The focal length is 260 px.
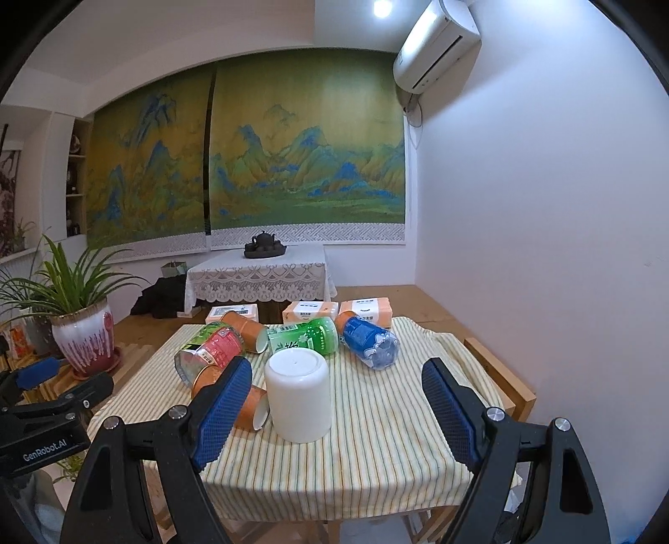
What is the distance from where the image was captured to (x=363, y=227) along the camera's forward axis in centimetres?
184.6

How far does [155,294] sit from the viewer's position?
1361 millimetres

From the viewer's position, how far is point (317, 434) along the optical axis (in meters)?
0.264

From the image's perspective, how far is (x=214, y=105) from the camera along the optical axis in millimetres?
1443

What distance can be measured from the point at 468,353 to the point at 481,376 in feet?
0.238

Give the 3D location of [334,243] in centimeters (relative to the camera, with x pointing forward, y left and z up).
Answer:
(185.9, 1.0, 33.3)

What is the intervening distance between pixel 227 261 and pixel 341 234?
866 millimetres

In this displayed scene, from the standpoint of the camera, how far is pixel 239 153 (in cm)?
160.3

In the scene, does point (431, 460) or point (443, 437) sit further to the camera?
point (443, 437)

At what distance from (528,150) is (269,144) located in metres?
1.617

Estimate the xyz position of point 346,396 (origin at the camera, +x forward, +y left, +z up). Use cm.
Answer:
(34.5, -1.5, -15.3)

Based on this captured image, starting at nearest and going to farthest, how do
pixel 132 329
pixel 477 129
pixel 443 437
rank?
pixel 443 437 → pixel 477 129 → pixel 132 329

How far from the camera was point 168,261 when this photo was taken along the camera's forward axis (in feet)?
5.800

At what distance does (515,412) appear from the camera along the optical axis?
1.070 ft

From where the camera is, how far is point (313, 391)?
0.815 ft

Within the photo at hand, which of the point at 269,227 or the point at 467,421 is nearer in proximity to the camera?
the point at 467,421

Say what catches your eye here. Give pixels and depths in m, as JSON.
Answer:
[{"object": "striped table", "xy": [376, 427], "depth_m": 0.284}]

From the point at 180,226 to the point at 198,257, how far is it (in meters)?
0.302
